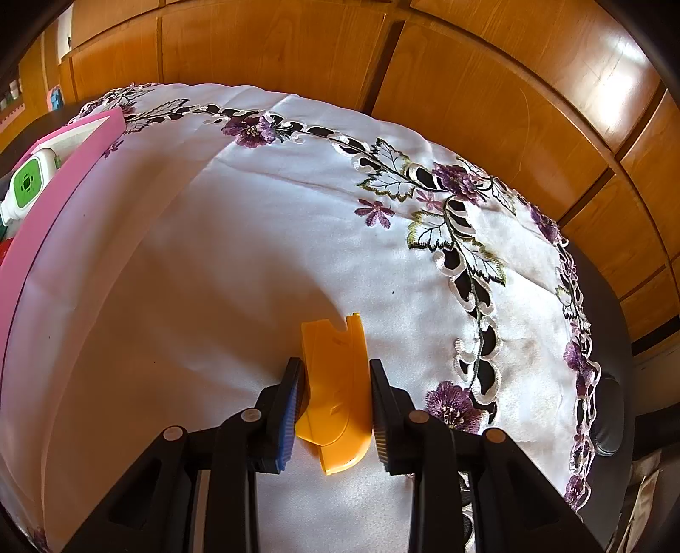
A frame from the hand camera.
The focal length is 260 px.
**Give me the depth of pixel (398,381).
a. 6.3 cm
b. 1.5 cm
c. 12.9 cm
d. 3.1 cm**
c. 12.9 cm

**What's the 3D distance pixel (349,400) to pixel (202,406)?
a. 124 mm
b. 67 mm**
b. 67 mm

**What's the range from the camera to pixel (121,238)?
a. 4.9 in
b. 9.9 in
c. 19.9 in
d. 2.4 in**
a. 4.9 in

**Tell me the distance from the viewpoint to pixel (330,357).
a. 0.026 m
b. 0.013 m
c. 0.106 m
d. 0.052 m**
c. 0.106 m

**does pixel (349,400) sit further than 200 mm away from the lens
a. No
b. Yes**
a. No

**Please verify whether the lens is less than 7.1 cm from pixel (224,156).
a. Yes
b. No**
b. No

